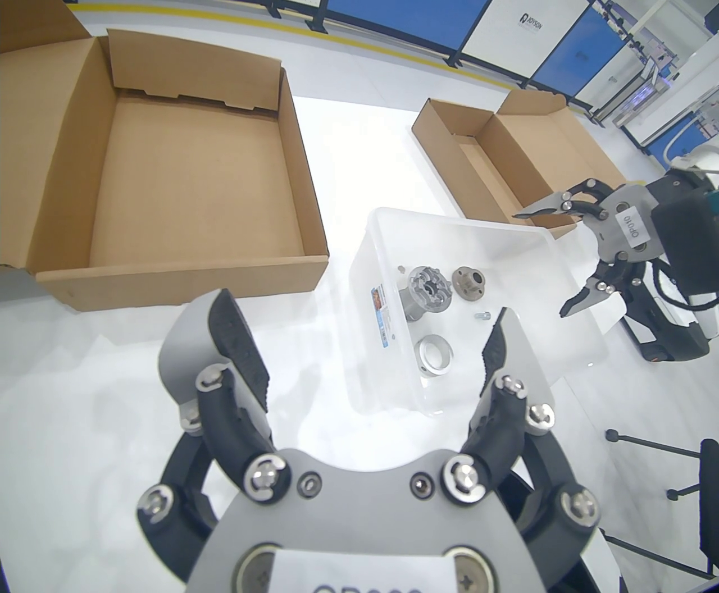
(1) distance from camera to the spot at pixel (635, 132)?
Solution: Roughly 294.1cm.
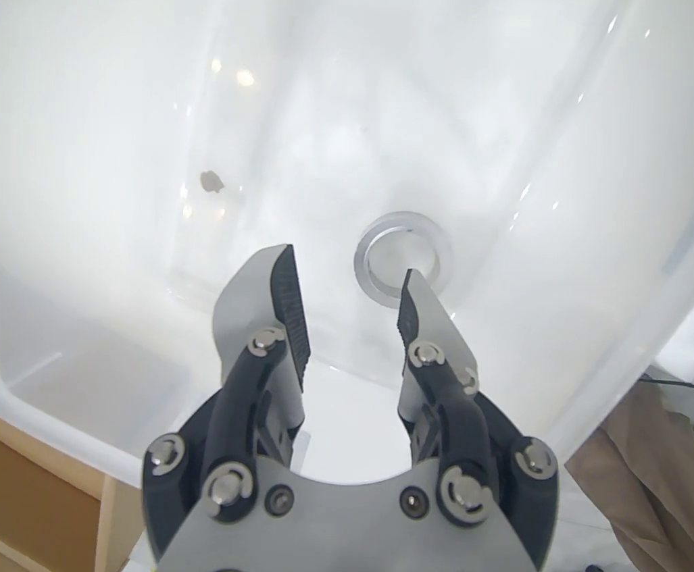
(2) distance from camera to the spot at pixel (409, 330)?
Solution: Roughly 11.3cm.
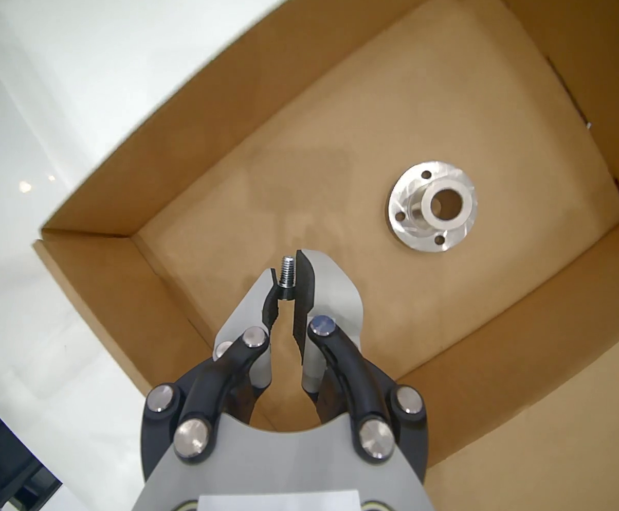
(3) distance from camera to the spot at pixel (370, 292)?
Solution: Roughly 15.8cm.
